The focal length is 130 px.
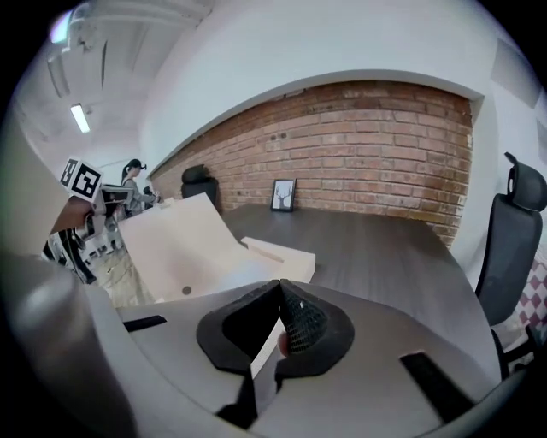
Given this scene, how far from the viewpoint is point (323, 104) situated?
50.9cm

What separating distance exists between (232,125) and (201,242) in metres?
0.907

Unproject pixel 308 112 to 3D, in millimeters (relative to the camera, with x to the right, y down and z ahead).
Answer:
(151, -559, 562)

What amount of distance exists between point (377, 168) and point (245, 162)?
82.7cm

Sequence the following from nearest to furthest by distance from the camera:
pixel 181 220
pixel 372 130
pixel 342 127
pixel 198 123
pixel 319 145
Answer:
pixel 181 220, pixel 372 130, pixel 342 127, pixel 319 145, pixel 198 123

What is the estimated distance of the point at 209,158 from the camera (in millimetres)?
1075

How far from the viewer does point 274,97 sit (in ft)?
1.894

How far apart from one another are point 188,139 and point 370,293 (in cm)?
165.4

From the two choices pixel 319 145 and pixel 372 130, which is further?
pixel 319 145

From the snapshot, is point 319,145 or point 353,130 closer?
point 353,130

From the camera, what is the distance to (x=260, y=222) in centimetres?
66.4

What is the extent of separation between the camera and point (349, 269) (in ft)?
1.029

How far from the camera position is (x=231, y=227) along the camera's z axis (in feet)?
2.120

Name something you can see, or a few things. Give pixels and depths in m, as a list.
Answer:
- brick wall (377, 145): 0.470 m

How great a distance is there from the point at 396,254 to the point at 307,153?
62.1 centimetres

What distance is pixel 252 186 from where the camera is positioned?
940mm

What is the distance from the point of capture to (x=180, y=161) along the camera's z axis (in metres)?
1.397

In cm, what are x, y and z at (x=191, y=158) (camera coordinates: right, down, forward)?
(-102.7, -69.0, 124.7)
